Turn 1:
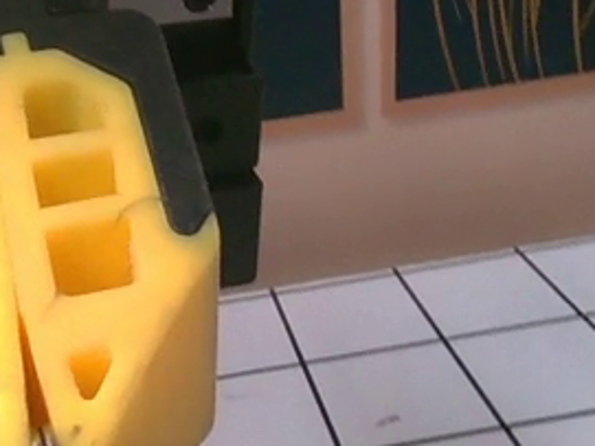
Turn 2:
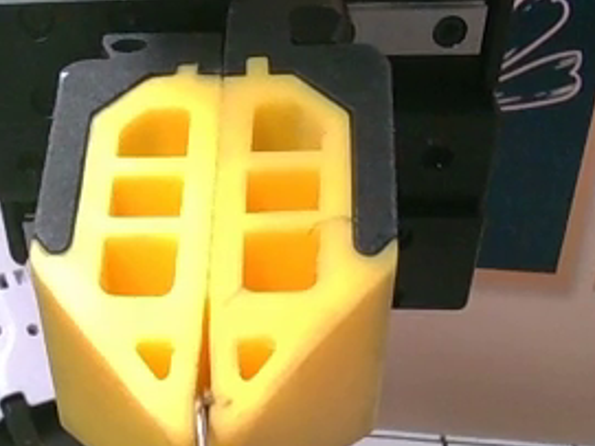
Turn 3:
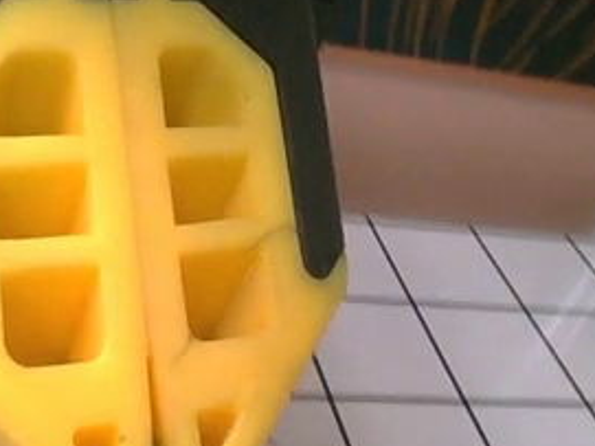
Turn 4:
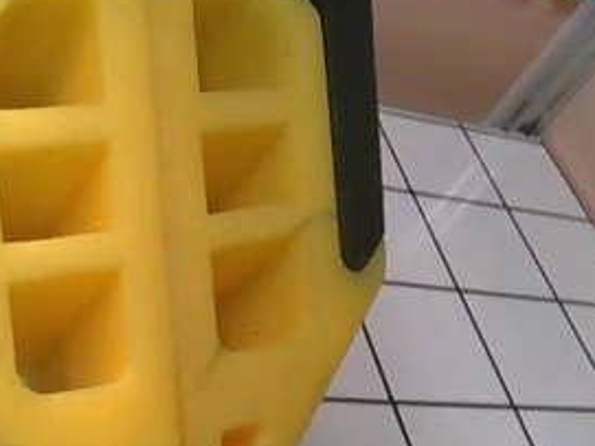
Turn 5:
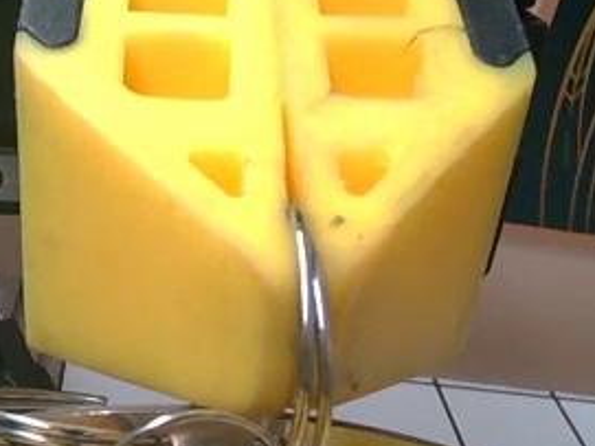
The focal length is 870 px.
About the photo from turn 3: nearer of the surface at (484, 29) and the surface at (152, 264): The surface at (152, 264)
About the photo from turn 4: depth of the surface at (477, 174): 792 mm
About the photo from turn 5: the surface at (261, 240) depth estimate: 69 mm
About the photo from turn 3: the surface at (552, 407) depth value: 629 mm
